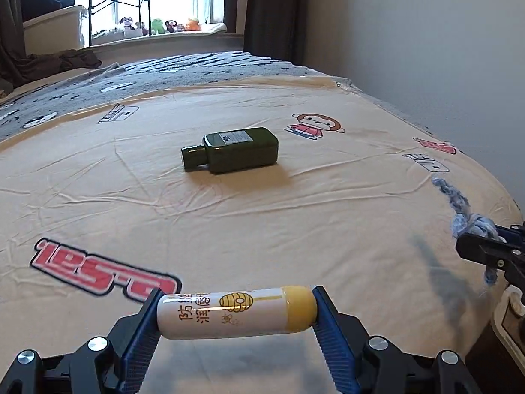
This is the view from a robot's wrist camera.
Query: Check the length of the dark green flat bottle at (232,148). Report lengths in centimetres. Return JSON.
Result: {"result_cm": 10.6}
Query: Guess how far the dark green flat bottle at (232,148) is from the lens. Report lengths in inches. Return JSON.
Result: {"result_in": 10.5}
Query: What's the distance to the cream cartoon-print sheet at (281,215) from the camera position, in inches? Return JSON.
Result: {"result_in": 9.0}
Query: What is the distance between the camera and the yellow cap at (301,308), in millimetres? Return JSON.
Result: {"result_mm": 98}
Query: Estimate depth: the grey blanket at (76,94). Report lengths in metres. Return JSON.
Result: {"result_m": 0.571}
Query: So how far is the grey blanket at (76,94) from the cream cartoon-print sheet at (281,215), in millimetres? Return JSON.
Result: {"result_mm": 701}
